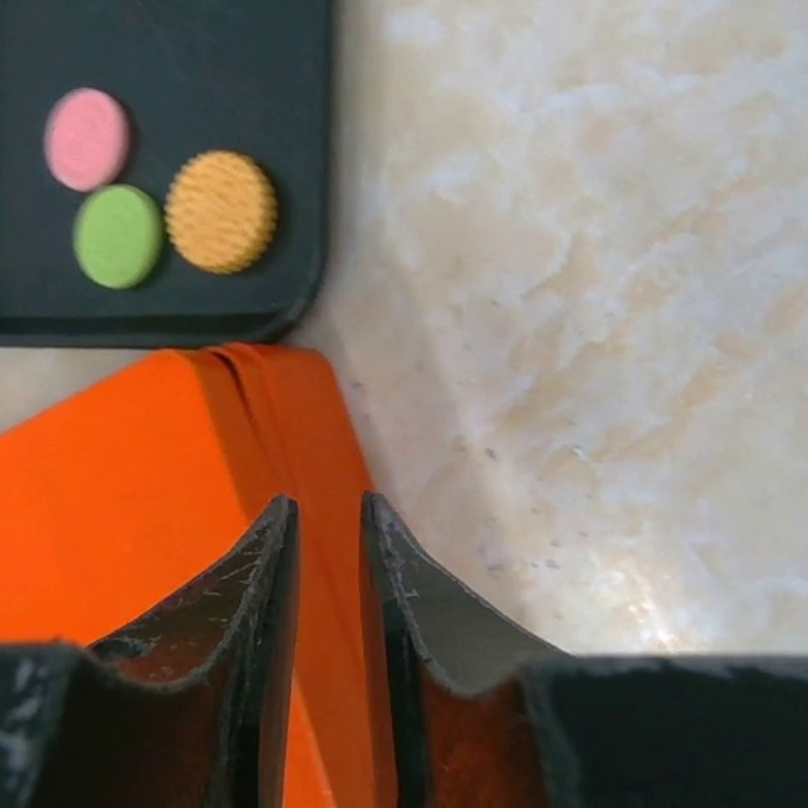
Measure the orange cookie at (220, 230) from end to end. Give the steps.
Actual size ~ 4.8 cm
Opposite edges: (220, 152), (220, 273)
Size in the image = 273 - 152 = 121 px
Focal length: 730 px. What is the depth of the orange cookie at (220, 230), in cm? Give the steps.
Distance from the camera = focal length * actual size / size in the image = 730 * 4.8 / 121 = 29.0 cm
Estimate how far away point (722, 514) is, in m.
0.23
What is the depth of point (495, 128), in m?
0.25
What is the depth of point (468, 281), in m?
0.26
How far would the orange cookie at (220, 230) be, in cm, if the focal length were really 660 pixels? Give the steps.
Distance from the camera = focal length * actual size / size in the image = 660 * 4.8 / 121 = 26.2 cm
